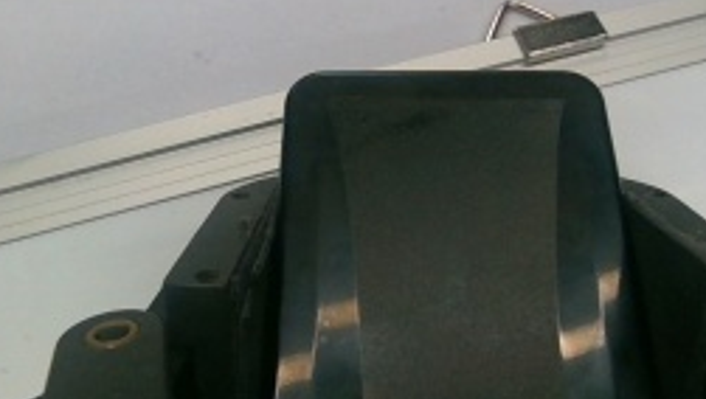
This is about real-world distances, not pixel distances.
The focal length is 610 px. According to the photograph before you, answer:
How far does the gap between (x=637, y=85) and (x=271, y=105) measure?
7.5 centimetres

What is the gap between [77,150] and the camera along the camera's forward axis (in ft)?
0.400

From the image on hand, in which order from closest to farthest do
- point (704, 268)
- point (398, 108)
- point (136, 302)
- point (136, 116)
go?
1. point (704, 268)
2. point (398, 108)
3. point (136, 302)
4. point (136, 116)

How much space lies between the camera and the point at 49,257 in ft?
0.381

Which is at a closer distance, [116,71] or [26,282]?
[26,282]

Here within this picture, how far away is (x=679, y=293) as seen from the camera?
7.2 centimetres

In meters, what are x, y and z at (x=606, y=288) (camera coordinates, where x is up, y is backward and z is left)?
(-0.011, -0.077, -0.033)

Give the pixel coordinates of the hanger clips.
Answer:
(549, 29)

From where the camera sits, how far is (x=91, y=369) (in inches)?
2.43

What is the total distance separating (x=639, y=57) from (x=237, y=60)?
0.296 ft

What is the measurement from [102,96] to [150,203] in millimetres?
40

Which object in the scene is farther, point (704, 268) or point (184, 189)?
point (184, 189)

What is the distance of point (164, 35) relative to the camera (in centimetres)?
15.2

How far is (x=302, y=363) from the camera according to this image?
7.3 centimetres

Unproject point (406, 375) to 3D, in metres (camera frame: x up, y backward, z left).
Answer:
(-0.021, -0.071, -0.006)

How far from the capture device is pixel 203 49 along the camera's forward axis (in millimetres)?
150

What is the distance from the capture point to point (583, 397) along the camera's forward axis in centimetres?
6.9

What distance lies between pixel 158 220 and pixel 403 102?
0.056m
